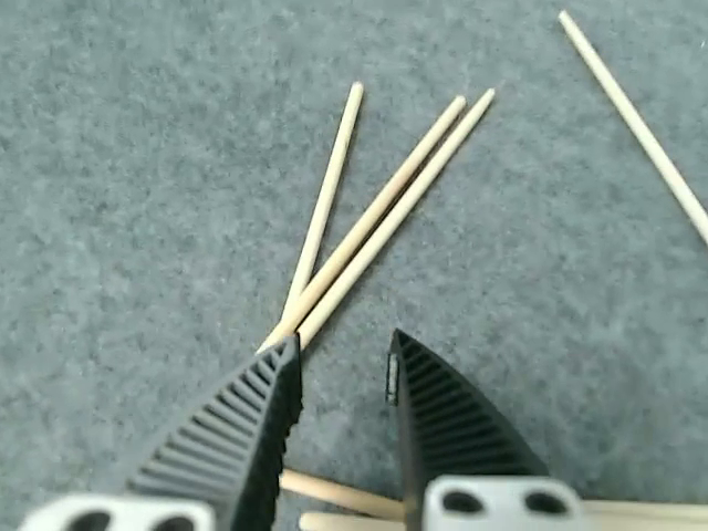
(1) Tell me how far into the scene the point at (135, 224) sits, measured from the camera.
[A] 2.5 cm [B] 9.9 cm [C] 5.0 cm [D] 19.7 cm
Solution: [D] 19.7 cm
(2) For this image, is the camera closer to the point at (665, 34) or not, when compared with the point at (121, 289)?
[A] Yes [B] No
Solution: [B] No
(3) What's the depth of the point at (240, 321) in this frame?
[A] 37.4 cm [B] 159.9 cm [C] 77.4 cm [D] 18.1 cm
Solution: [D] 18.1 cm
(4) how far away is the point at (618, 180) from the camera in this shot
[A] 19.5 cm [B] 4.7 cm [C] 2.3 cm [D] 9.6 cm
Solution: [A] 19.5 cm
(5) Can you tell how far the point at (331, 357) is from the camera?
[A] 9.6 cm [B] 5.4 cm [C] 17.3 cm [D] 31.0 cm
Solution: [C] 17.3 cm
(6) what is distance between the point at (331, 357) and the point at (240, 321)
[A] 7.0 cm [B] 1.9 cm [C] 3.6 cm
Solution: [C] 3.6 cm
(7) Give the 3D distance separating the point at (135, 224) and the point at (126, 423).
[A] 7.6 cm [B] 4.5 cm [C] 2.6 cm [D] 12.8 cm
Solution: [A] 7.6 cm
